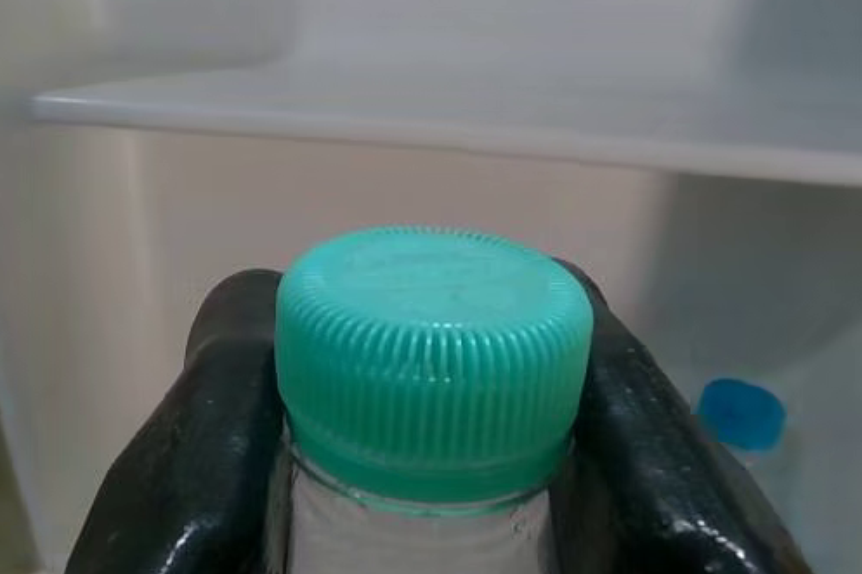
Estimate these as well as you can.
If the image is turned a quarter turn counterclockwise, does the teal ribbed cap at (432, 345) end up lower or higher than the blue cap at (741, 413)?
lower
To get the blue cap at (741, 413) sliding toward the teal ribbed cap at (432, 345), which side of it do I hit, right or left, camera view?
right
